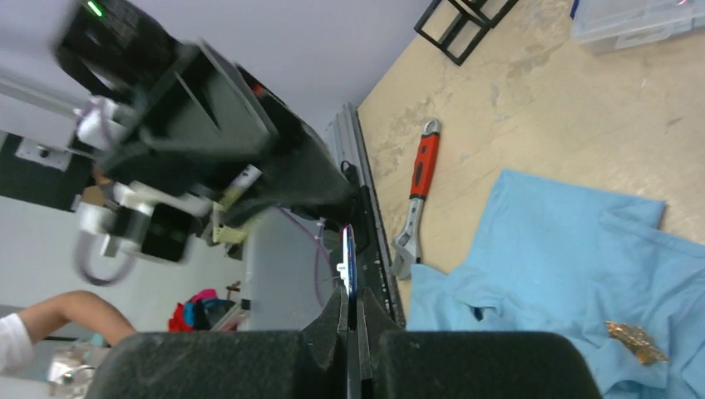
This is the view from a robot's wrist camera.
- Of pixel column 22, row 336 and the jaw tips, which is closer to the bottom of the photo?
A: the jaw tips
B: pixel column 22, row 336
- B
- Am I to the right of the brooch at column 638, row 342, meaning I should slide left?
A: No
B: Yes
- A
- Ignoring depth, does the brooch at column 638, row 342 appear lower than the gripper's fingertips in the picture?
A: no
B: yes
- B
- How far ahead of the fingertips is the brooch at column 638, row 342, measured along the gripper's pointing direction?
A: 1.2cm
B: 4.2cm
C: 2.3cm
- B
